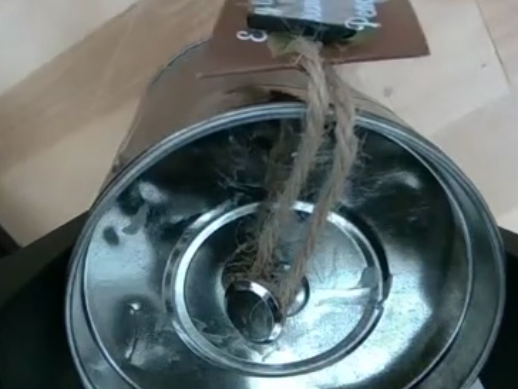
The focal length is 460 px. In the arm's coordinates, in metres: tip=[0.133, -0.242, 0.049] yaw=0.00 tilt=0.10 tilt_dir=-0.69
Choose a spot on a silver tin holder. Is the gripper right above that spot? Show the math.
Silver tin holder: at (285, 260)
Going straight down, the gripper lands at: (260, 223)
Error right in the image ≈ -0.002 m
Error up in the image ≈ 0.016 m (measured in the arm's xy plane; from this camera angle, the point appears below the landing spot)
Image right, in the arm's axes = (cos(yaw), sin(yaw)) = (cos(0.00), sin(0.00)) = (1.000, 0.000)
Image up, in the arm's axes = (-sin(yaw), cos(yaw)) = (0.000, 1.000)
Move = error right · image right + error up · image up = -0.002 · (1.000, 0.000) + 0.016 · (0.000, 1.000) = (-0.002, 0.016) m
Target = tip + move = (0.133, -0.242) + (-0.002, 0.016) = (0.131, -0.226) m
Length of the move = √((-0.002)² + 0.016²) = 0.016 m
Lined up (within 0.02 m)? 0.016 < 0.02, so yes
